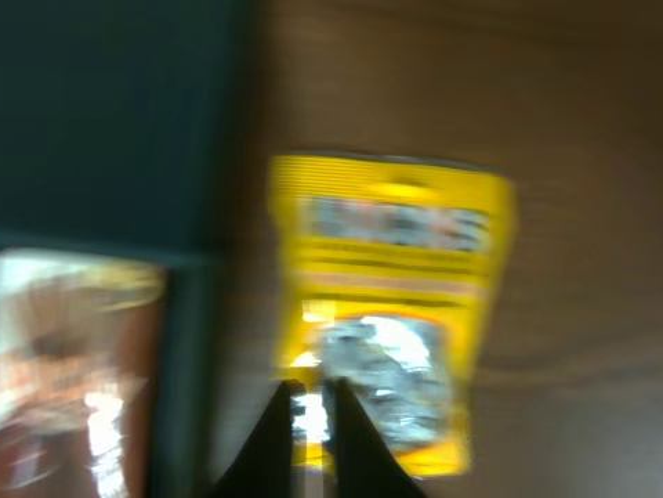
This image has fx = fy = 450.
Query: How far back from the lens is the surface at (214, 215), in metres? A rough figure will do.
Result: I'd estimate 0.23 m.
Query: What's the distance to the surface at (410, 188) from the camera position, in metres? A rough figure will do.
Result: Approximately 0.23 m.
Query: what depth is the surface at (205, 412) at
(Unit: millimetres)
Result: About 241 mm from the camera.
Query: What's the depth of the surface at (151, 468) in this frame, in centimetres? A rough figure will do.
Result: It's roughly 23 cm from the lens.
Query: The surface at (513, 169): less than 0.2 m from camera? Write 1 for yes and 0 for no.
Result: 0
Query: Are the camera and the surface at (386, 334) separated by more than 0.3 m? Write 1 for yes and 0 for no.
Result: 0
